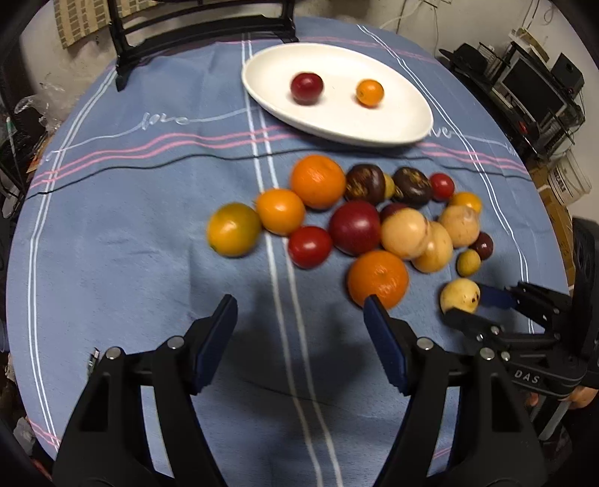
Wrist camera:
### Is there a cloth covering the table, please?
Yes, there is.

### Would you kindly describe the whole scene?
A table covered with a blue cloth with white and pink lines holds a cluster of round fruit in orange, red, yellow and dark brown, and a white oval plate with two small fruits on it sits behind them. Black gripper jaws reach in from the bottom of the view, and another black gripper is at the right beside a pale yellow fruit. A dark screen and other items can be seen in the background at the upper right.

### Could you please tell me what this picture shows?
It shows black robot grippers over a table with a blue cloth, where a variety of round fruit lies near a white oval plate.

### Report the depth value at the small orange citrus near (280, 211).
About 162 mm.

